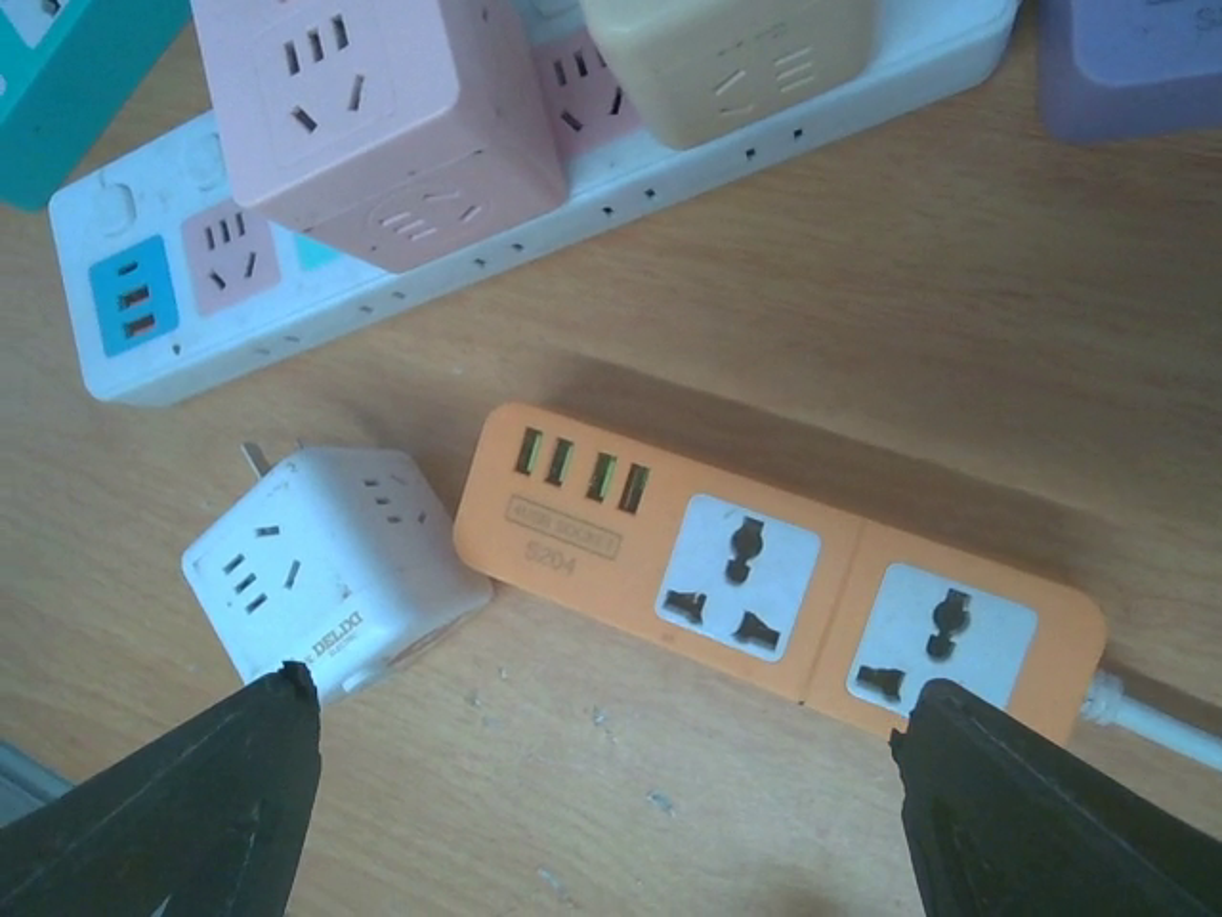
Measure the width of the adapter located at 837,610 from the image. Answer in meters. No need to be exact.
0.05 m wide.
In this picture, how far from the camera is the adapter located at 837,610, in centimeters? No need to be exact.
The depth is 18 cm.
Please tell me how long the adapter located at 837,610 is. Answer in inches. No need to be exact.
Somewhere around 6 in.
